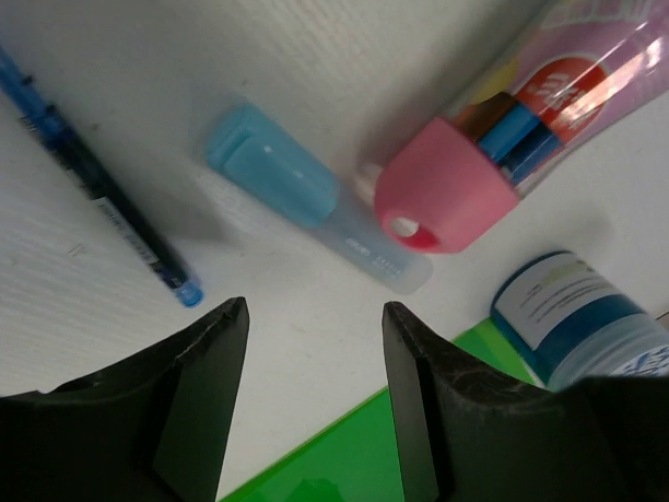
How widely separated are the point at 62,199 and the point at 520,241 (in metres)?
0.21

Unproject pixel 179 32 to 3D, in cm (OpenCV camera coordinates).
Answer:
(-4.2, -6.0, 11.7)

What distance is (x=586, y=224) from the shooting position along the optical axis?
0.801ft

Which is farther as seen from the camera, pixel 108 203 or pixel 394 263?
pixel 394 263

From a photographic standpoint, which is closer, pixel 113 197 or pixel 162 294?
pixel 113 197

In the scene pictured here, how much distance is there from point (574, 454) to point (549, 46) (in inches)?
5.05

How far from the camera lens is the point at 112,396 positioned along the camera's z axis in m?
0.06

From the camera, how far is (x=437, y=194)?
139mm

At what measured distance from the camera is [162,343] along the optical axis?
0.10 metres

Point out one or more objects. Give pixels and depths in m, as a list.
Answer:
- pale blue capped stick (305, 198): 0.146 m
- blue pen (97, 186): 0.130 m

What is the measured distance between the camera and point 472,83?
0.16 metres

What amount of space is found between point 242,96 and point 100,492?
0.11m

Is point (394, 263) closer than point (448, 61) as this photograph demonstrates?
No

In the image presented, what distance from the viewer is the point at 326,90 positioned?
0.14m

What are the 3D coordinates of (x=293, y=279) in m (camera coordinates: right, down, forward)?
(-0.018, 0.013, 0.191)

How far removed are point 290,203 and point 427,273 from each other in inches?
4.10

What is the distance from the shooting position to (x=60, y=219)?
13.8 centimetres

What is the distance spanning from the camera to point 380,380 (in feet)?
0.90
